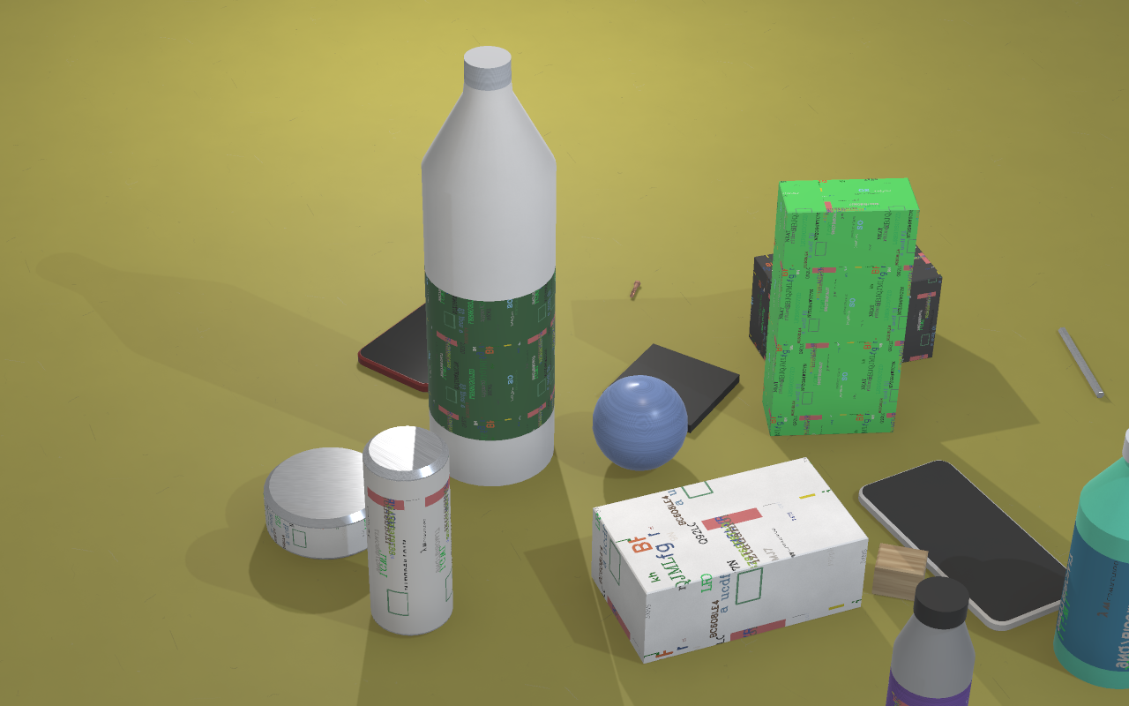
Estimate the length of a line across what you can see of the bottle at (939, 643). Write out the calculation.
Real size: about 4.3 cm
Edges: (896, 638), (973, 648)
Apparent size = sqrt((973 - 896)^2 + (648 - 638)^2) = 78 px
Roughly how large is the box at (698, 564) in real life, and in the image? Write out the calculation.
Real size: about 17.1 cm
Edges: (599, 590), (856, 523)
Apparent size = sqrt((856 - 599)^2 + (590 - 523)^2) = 266 px
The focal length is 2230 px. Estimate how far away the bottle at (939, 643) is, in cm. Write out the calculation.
Distance = focal length * real size / apparent size = 2230 * 4.3 / 78 = 122.9 cm
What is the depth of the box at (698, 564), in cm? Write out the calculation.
Distance = focal length * real size / apparent size = 2230 * 17.1 / 266 = 143.4 cm
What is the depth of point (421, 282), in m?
1.759
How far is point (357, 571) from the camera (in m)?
1.477
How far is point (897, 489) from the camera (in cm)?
154.0
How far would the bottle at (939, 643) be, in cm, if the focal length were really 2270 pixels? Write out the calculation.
Distance = focal length * real size / apparent size = 2270 * 4.3 / 78 = 125.1 cm
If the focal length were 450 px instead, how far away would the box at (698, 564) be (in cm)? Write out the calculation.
Distance = focal length * real size / apparent size = 450 * 17.1 / 266 = 28.9 cm
